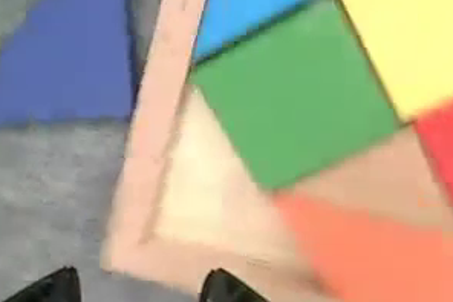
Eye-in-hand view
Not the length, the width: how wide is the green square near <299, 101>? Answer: approx. 4 cm
